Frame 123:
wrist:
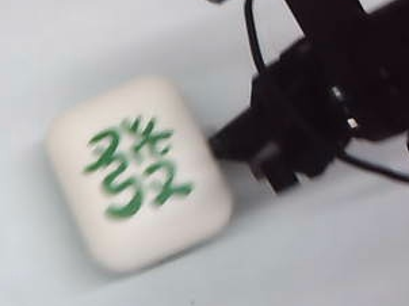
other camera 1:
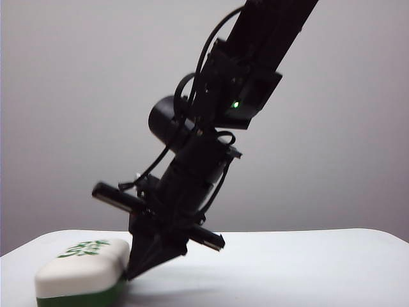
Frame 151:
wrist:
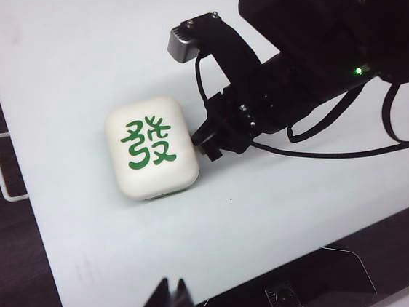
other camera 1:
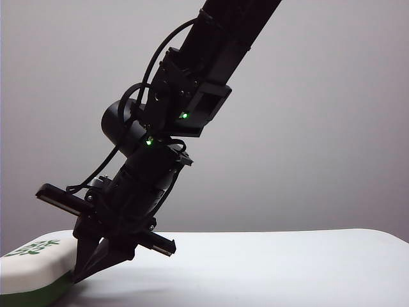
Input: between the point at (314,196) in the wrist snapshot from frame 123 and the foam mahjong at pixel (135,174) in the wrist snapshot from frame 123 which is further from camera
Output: the point at (314,196) in the wrist snapshot from frame 123
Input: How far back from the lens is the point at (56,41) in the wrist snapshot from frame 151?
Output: 428 millimetres, roughly.
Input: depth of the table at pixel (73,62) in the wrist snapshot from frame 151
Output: It's 423 millimetres away.
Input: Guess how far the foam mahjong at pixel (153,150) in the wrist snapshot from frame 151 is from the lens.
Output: That's 338 millimetres.
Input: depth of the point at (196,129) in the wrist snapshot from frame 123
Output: It's roughly 358 millimetres from the lens.
